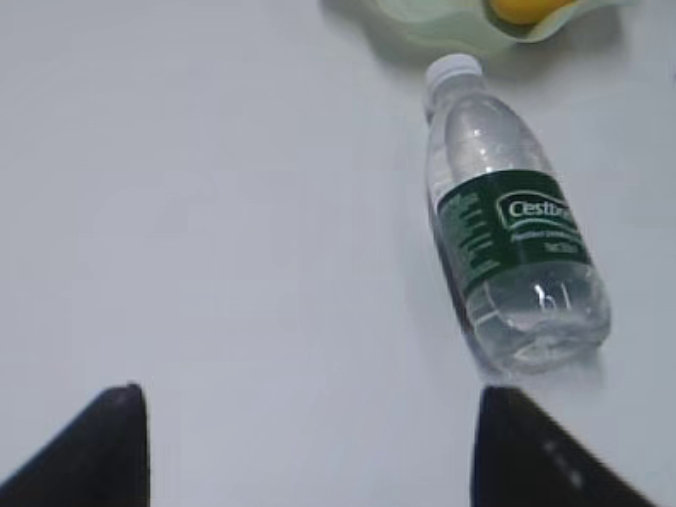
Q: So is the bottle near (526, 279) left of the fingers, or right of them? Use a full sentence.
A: For alignment with the bottle near (526, 279), the direction of travel is right.
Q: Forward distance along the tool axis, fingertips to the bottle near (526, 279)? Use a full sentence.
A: The bottle near (526, 279) lies ahead of the gripper tips, along the gripper axis, by 22.5cm.
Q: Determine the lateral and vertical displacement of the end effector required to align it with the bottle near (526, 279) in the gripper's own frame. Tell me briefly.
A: Move 9.6cm right and 7.5cm down.
